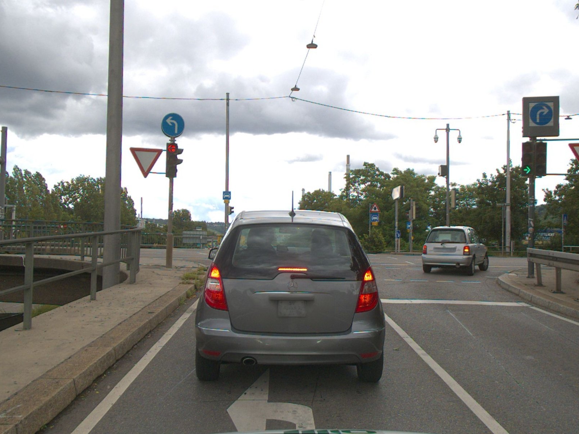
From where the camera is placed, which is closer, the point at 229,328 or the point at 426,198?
the point at 229,328

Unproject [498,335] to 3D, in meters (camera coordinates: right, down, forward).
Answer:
(2.79, 1.52, 7.78)

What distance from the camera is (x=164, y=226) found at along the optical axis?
3849 centimetres

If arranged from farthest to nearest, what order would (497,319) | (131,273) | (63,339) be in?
(131,273)
(497,319)
(63,339)

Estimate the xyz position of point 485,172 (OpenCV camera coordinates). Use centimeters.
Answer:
(1744, -375, 5173)

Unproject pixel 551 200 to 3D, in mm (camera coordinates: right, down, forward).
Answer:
(23400, -1394, 51755)

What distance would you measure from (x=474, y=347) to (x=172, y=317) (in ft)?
14.3

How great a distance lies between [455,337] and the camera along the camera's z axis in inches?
303

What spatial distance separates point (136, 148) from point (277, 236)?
31.0 ft

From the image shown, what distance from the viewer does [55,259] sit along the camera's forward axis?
16.7 metres

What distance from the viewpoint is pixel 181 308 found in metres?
9.57

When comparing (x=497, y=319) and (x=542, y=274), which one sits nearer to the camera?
(x=497, y=319)

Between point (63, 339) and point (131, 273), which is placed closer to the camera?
point (63, 339)

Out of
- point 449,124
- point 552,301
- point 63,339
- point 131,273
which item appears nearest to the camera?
point 63,339

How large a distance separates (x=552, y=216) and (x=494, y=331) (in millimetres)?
46495

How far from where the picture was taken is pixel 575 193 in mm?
44490

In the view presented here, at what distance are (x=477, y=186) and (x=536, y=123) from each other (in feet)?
123

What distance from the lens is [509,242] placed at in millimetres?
47364

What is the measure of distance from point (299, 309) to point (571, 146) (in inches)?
507

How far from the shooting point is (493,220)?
49.0m

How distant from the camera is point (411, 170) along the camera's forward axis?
6097 cm

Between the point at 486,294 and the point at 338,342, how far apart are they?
8304 millimetres

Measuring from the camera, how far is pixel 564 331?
8.19 metres
